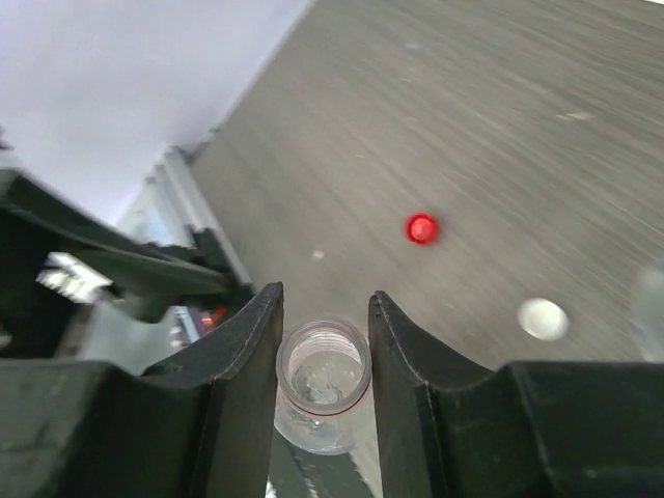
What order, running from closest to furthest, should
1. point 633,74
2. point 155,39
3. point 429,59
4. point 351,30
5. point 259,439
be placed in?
1. point 259,439
2. point 633,74
3. point 429,59
4. point 351,30
5. point 155,39

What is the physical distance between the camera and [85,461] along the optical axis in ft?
0.121

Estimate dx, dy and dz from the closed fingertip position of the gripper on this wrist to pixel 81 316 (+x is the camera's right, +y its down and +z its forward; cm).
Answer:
(-15.3, 2.4, 9.9)

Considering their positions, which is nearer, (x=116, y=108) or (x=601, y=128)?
(x=601, y=128)

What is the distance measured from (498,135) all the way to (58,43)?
0.572 meters

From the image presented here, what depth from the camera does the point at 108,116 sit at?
0.634 m

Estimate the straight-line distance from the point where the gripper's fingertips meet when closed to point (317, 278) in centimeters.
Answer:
32.7

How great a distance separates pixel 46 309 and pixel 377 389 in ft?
0.683

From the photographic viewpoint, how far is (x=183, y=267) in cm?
23.4

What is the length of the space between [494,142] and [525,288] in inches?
5.71

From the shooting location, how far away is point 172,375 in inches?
2.72

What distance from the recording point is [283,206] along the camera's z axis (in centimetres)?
53.5

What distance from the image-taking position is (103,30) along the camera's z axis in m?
0.552

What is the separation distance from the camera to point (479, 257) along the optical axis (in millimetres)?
376

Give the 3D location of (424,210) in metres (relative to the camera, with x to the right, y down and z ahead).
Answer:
(0.094, -0.040, 0.419)

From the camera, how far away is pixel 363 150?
481 millimetres

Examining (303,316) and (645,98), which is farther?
(303,316)

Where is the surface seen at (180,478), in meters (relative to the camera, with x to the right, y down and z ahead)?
(-0.022, 0.033, 0.059)

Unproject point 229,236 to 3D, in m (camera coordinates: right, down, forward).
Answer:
(-0.149, -0.018, 0.583)

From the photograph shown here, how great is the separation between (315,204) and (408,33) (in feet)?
0.763

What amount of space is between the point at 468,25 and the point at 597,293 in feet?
1.015

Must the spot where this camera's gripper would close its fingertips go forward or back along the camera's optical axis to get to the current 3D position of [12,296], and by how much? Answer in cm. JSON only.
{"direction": "forward", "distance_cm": 5.3}

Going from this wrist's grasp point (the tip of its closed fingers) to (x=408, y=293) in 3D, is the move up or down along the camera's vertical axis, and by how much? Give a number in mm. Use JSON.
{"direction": "down", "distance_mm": 27}

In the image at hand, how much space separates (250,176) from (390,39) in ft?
0.854

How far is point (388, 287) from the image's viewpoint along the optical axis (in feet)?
1.384

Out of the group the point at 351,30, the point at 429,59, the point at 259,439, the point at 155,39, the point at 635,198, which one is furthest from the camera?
the point at 155,39
